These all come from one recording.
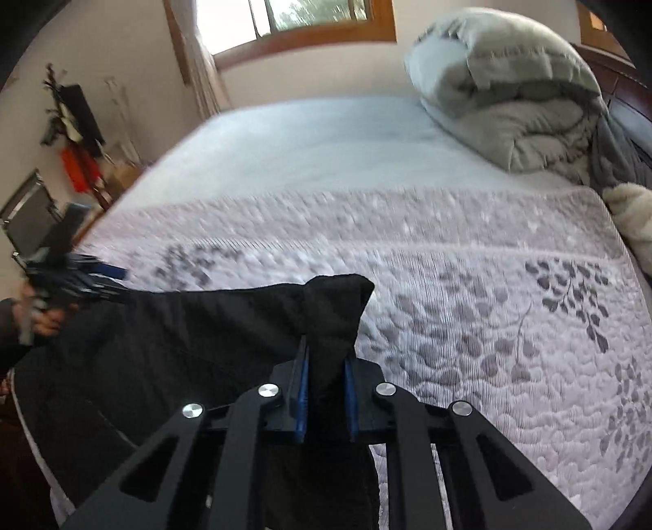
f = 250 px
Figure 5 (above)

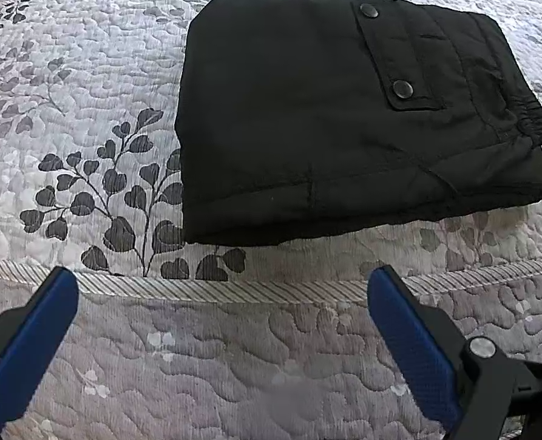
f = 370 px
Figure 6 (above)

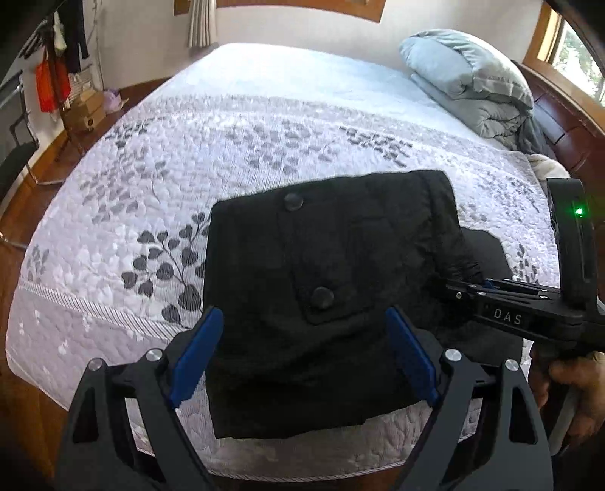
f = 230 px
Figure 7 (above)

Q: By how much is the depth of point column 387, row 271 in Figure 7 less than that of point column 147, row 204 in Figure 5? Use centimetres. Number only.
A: 37.0
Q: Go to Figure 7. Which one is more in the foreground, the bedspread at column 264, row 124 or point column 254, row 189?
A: point column 254, row 189
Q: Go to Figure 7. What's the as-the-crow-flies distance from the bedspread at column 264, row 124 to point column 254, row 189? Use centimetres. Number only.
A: 19.8
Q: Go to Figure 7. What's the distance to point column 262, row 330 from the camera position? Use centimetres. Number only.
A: 16.9
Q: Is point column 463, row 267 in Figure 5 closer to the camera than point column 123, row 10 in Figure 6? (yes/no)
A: yes
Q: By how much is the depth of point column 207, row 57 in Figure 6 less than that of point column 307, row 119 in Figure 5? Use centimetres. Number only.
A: 53.1
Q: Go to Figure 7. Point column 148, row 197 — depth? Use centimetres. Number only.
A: 28.0
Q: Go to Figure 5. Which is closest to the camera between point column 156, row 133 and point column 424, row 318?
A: point column 424, row 318
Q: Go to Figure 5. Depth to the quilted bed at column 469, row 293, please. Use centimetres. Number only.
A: 23.3
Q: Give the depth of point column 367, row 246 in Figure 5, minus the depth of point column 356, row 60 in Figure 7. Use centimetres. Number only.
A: -75.6
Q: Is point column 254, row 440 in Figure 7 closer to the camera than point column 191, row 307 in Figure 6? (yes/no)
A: yes
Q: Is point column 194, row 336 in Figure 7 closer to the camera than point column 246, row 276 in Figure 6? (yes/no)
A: yes
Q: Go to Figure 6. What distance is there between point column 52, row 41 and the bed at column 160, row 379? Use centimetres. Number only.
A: 41.4
